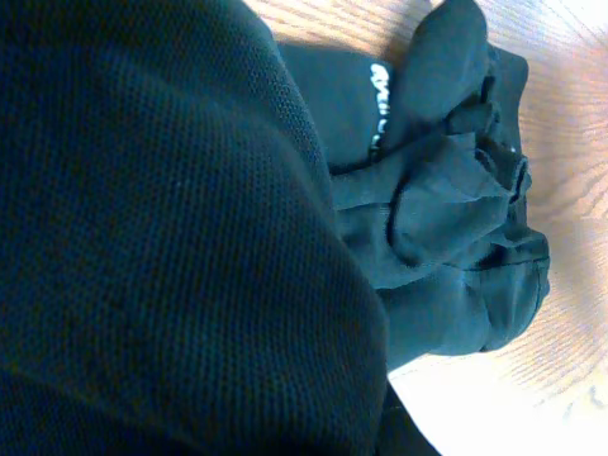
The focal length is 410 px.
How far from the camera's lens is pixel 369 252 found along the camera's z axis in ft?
0.558

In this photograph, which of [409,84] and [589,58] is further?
[589,58]

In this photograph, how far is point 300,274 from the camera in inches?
2.91

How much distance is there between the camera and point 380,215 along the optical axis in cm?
17.5

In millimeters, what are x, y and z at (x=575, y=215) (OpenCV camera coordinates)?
(274, -12, 393)

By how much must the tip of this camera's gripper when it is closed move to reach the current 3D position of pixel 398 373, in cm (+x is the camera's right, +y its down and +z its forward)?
(5.0, 5.1, 14.2)

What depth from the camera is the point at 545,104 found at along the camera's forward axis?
1.169 feet

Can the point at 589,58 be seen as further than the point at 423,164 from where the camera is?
Yes

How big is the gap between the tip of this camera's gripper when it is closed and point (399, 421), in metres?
0.034

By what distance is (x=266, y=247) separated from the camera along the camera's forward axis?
73 mm

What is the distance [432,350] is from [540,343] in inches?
8.06

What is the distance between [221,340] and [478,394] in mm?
281

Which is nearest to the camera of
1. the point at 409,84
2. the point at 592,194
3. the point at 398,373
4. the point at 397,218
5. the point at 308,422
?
the point at 308,422

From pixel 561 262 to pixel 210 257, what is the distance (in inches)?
15.75

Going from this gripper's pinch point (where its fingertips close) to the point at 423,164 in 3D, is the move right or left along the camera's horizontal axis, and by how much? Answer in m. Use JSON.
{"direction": "right", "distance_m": 0.047}

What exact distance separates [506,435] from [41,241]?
0.352m

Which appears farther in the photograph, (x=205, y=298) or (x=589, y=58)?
(x=589, y=58)

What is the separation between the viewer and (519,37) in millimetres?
330

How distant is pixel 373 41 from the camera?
0.229 meters

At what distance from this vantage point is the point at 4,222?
0.210 ft

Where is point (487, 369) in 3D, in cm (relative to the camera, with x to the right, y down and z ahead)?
(13.5, 10.4, 29.4)

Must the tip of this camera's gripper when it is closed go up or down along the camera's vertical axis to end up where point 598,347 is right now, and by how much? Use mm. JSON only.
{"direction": "down", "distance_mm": 98}

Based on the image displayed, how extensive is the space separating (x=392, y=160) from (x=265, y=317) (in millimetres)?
132

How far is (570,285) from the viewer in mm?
383

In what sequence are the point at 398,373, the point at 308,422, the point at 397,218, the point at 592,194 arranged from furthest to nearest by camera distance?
the point at 592,194 > the point at 398,373 > the point at 397,218 > the point at 308,422

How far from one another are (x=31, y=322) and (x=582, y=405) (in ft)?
1.630

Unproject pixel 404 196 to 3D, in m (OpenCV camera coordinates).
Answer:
(0.044, -0.014, 0.178)
